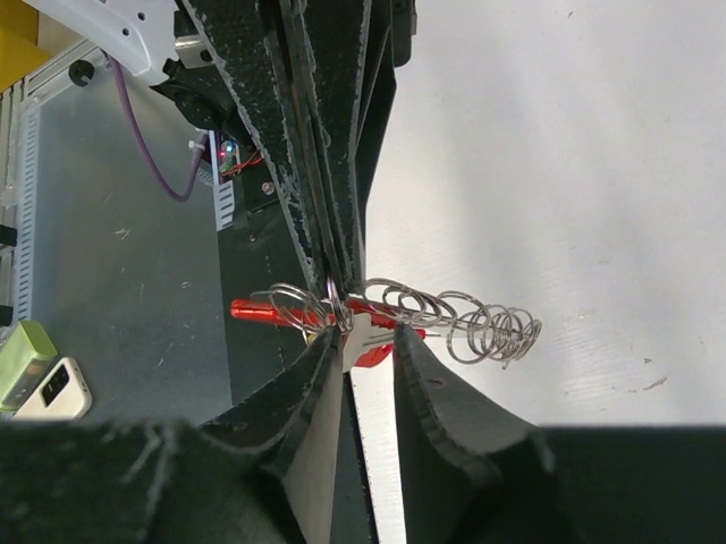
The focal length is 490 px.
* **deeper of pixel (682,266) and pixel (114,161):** pixel (114,161)
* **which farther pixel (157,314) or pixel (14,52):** pixel (14,52)
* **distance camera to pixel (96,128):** 28.5 inches
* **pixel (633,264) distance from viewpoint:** 14.3 inches
